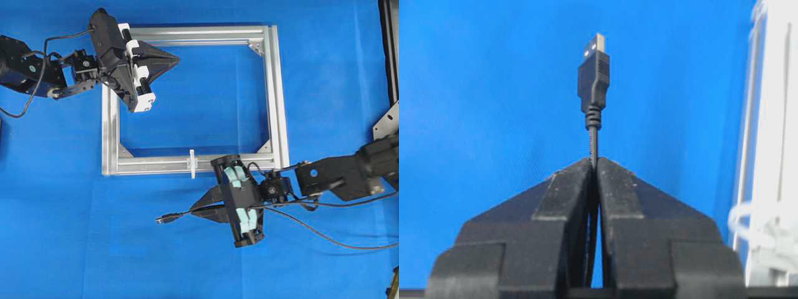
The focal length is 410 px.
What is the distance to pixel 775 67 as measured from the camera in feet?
0.757

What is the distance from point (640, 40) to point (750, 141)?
3.95 inches

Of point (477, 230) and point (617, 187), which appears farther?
point (617, 187)

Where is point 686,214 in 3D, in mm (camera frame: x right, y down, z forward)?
(19, 12, 85)

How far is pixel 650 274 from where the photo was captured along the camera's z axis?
6.6cm

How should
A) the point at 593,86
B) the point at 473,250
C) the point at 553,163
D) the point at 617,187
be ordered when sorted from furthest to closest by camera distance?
1. the point at 553,163
2. the point at 593,86
3. the point at 617,187
4. the point at 473,250

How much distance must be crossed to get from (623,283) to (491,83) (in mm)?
208

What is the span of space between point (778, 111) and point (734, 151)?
33 millimetres

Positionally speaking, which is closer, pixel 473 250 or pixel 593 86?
pixel 473 250

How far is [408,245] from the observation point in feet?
0.674

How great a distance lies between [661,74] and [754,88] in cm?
5.6

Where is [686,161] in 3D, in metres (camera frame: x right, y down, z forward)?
(0.052, 0.003, 0.234)

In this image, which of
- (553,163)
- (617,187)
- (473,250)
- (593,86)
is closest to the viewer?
(473,250)

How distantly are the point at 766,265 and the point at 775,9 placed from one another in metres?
0.162

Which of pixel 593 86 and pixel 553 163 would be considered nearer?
pixel 593 86

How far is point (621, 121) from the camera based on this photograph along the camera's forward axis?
24.3 cm

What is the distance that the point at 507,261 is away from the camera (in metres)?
0.068

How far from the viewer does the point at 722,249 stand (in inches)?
2.83

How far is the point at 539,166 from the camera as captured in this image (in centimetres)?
22.8

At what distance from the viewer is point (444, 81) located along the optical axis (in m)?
0.249

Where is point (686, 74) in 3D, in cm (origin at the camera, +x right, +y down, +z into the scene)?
(5.8, -5.1, 25.9)

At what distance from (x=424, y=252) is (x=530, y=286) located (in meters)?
0.163

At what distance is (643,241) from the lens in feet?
0.242
